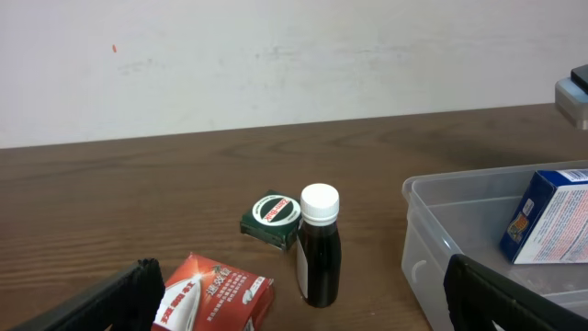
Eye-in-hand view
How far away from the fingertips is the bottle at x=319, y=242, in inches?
5.6 in away.

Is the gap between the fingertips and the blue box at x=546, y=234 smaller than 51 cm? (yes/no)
yes

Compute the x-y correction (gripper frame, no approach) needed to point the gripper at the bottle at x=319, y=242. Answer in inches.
To line the gripper up with the bottle at x=319, y=242 in its own frame, it should move 0.7 in to the right and 3.3 in down.

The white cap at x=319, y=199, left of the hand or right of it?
For the white cap at x=319, y=199, it's right.

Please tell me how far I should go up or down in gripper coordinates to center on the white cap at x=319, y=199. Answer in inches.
The up/down move of the end effector in its own frame that lines it up with the white cap at x=319, y=199 is 1.9 in down.

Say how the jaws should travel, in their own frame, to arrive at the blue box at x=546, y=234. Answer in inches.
In the gripper's own frame, the offset from the fingertips to the blue box at x=546, y=234 is 9.1 in to the right, 4.1 in down and 5.8 in forward.

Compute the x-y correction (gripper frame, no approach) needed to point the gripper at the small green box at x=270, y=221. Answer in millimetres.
Move the gripper 29 mm to the left and 130 mm down.

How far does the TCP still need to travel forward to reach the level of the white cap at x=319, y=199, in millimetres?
121 mm from the fingertips.

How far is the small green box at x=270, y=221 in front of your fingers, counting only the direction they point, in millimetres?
Approx. 203 mm.

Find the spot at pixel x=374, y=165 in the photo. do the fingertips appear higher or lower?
In the photo, the fingertips appear lower than the spot at pixel x=374, y=165.

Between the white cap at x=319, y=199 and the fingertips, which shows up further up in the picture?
In the picture, the white cap at x=319, y=199 appears further up.

